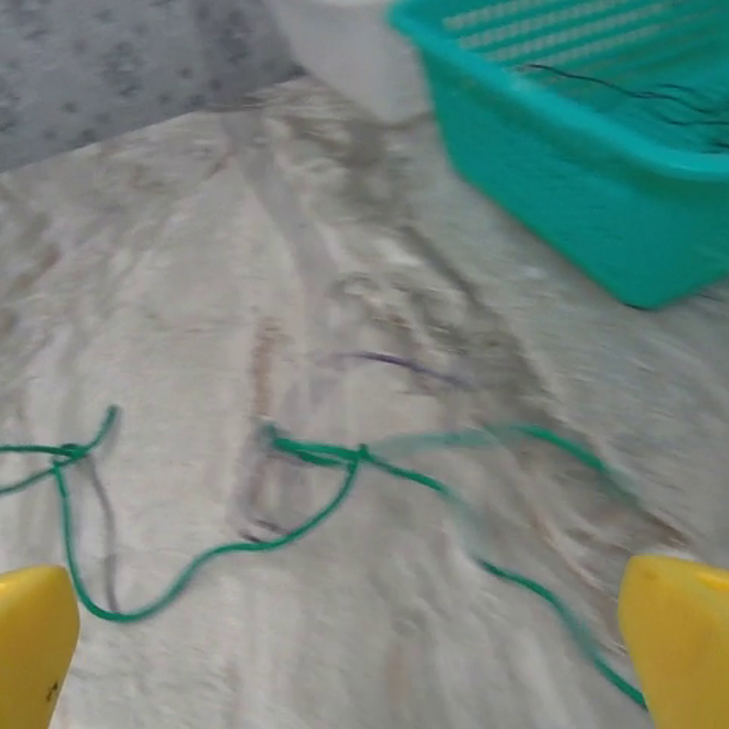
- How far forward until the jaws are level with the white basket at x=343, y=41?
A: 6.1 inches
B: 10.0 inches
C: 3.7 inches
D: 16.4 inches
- D
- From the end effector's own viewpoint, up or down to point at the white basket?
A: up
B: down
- A
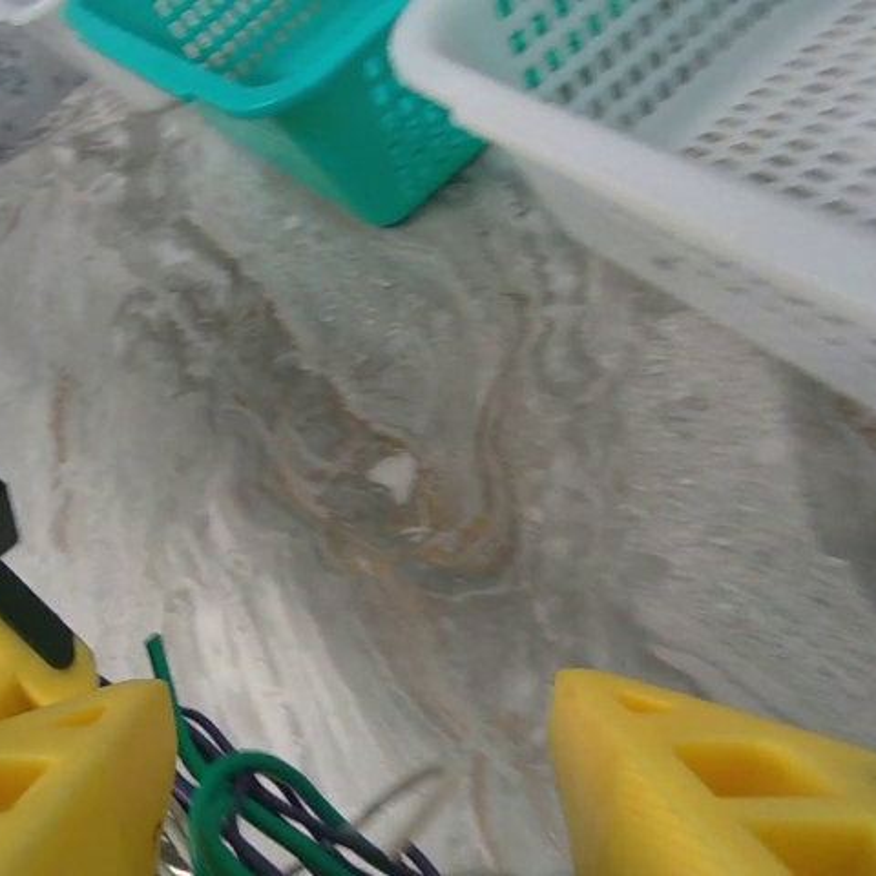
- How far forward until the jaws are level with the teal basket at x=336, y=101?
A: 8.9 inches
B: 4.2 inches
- A
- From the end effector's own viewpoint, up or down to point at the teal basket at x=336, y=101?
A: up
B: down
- A
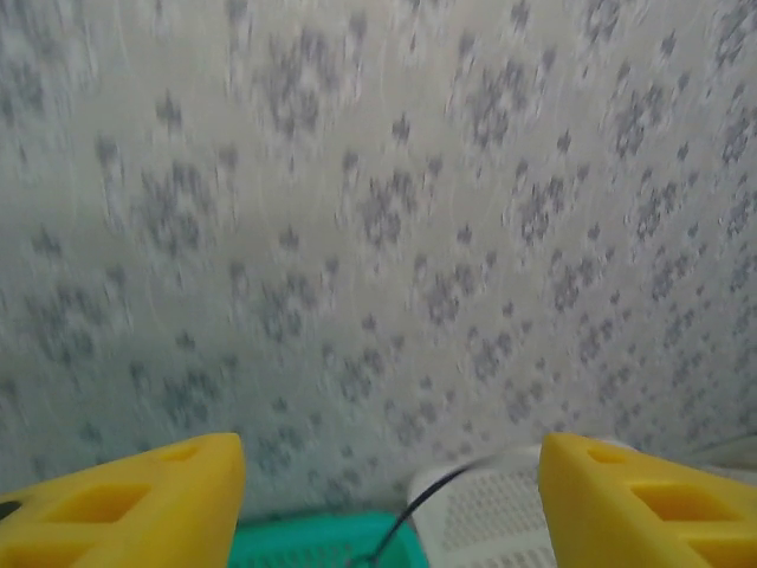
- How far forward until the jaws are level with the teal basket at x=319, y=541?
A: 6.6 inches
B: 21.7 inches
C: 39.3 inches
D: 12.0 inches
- A
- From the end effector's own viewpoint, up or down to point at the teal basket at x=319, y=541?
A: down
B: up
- A
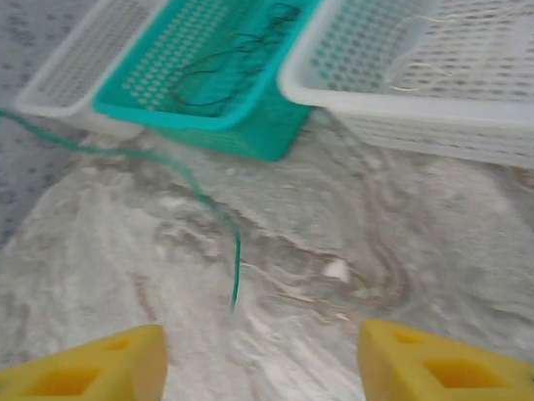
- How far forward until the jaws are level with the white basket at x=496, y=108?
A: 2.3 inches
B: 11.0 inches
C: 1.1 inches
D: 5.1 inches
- D
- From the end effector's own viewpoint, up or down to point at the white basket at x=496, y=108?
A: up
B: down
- A
